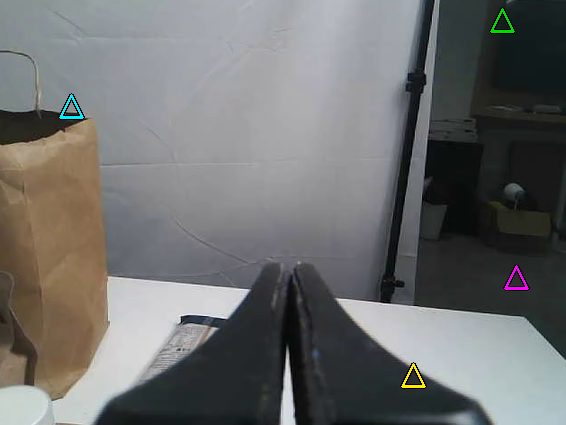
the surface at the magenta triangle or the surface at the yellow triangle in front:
The surface at the yellow triangle
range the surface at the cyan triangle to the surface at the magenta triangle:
286.5 centimetres
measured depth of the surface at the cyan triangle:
89.6 centimetres
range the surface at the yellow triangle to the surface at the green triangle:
386.6 centimetres
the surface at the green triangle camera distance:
327.2 centimetres
